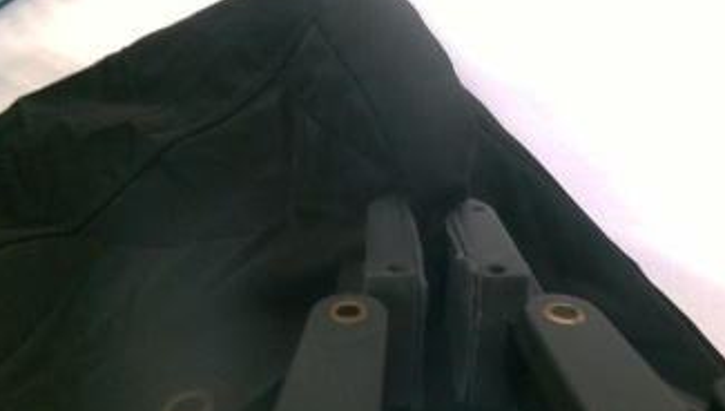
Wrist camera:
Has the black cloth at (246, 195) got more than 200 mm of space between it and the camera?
Nope
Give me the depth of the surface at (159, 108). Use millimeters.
196 mm
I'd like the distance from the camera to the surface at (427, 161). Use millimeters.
144 mm
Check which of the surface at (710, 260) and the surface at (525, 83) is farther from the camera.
The surface at (525, 83)
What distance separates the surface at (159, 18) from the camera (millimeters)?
248 mm
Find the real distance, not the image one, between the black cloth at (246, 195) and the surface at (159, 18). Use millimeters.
135 mm
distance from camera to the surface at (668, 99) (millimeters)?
161 mm
